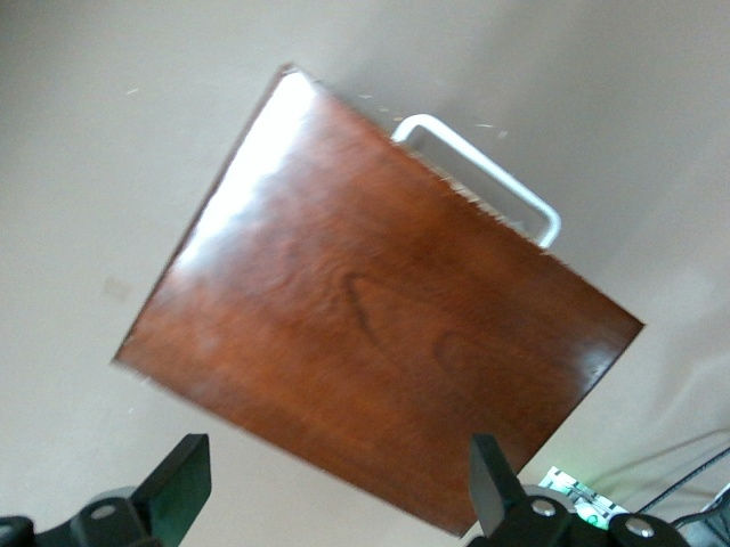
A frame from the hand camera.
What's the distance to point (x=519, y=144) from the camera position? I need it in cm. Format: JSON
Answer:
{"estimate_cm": 51.5}
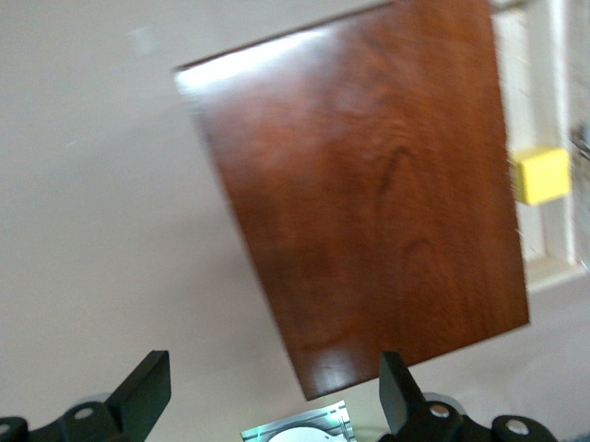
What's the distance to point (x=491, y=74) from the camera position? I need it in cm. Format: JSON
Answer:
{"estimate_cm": 29.8}
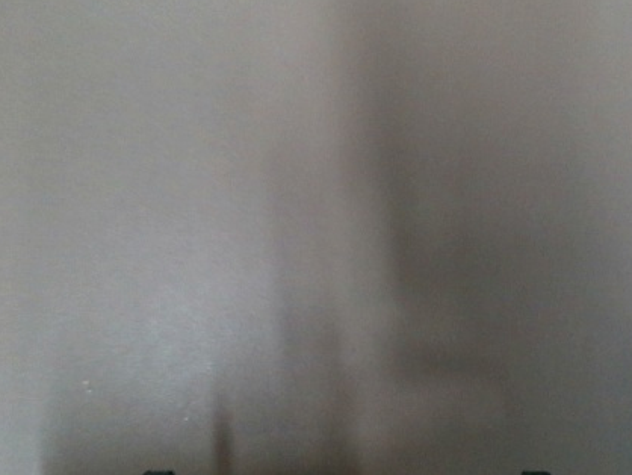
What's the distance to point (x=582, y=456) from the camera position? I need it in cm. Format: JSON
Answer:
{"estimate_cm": 33.4}
